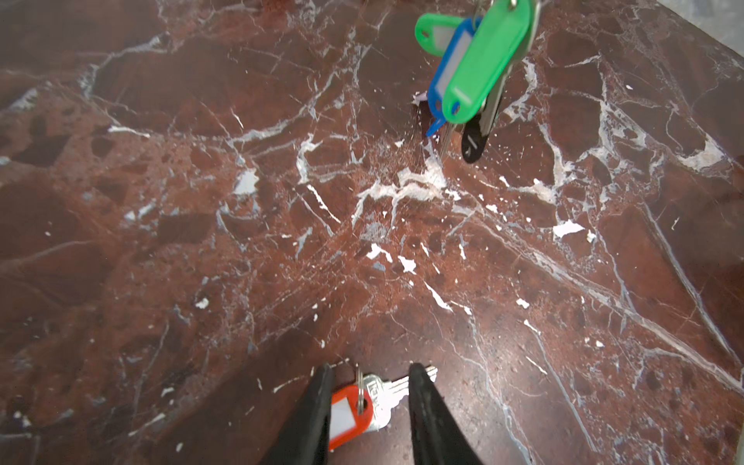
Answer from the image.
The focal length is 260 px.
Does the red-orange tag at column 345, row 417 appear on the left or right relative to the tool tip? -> From the hand's current position, the red-orange tag at column 345, row 417 is to the left.
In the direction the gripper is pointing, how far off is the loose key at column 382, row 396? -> Depth-wise, along the approach, the loose key at column 382, row 396 lies in front of the fingers by 3.1 centimetres.
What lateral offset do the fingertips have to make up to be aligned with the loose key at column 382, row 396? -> Relative to the jaws, the side-to-side position of the loose key at column 382, row 396 is 0.8 centimetres right.
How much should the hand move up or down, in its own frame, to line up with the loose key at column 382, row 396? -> The gripper's vertical error to the loose key at column 382, row 396, expressed in its own frame, is 5.6 centimetres down.
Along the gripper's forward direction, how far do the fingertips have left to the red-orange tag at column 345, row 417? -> The gripper's remaining advance to be level with the red-orange tag at column 345, row 417 is 2.2 centimetres.
